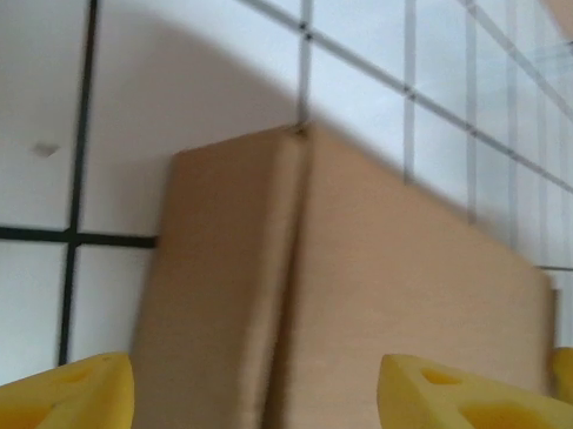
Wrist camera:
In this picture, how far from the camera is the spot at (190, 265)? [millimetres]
Estimated at 133 mm.
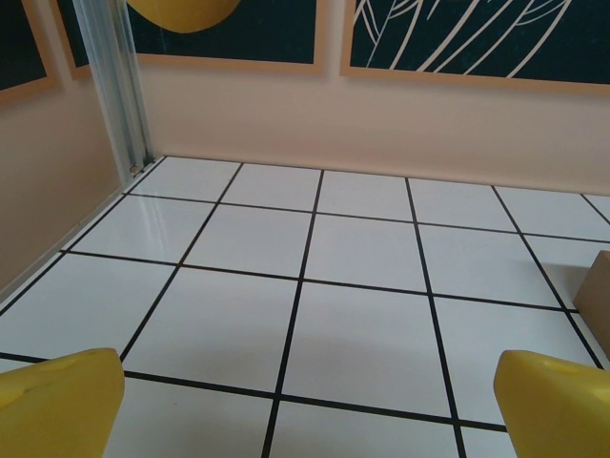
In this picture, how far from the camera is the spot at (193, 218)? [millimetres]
Estimated at 362 mm.
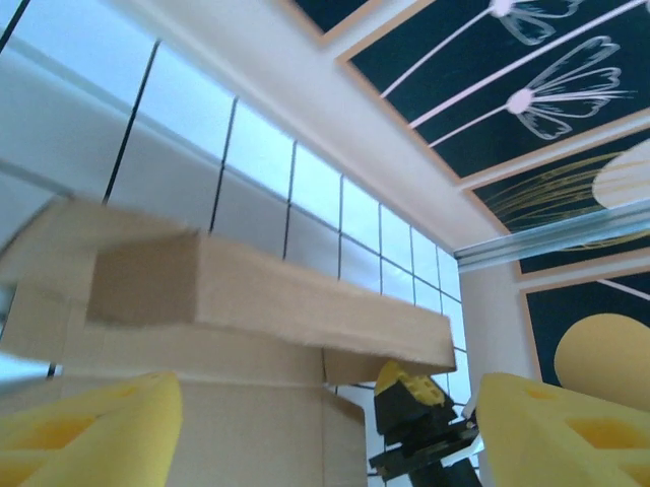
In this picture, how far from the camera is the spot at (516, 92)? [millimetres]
Estimated at 505 mm.
